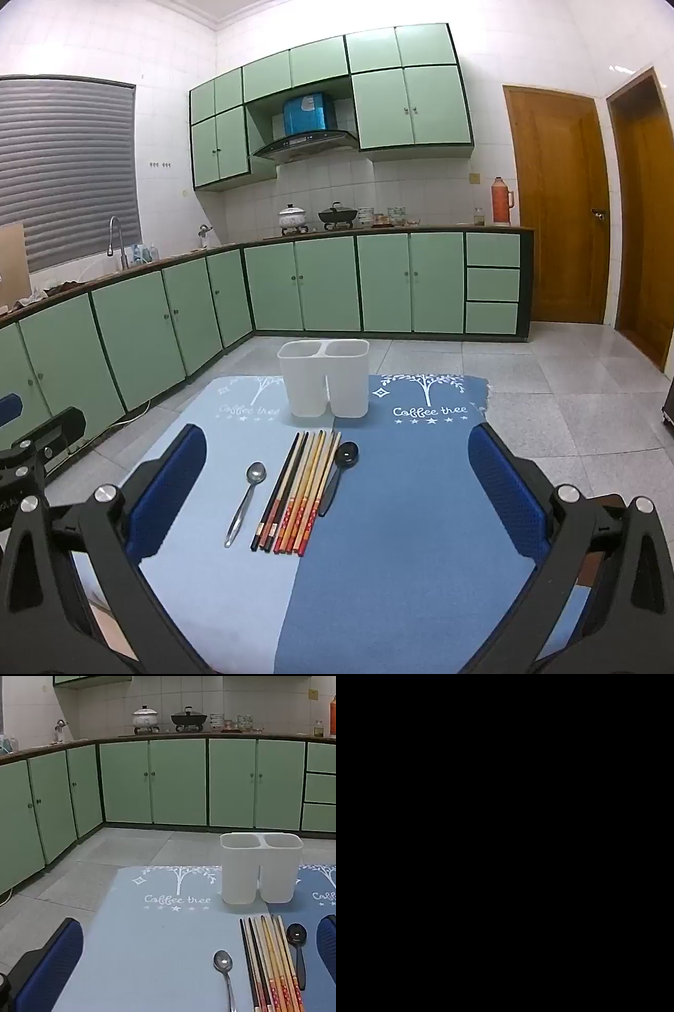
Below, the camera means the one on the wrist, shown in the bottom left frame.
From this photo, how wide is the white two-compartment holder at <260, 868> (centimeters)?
14.2 cm
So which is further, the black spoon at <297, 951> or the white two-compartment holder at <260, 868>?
the white two-compartment holder
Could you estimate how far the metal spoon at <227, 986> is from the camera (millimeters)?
357 mm
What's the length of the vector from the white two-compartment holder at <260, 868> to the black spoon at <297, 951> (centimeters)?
17.3 cm
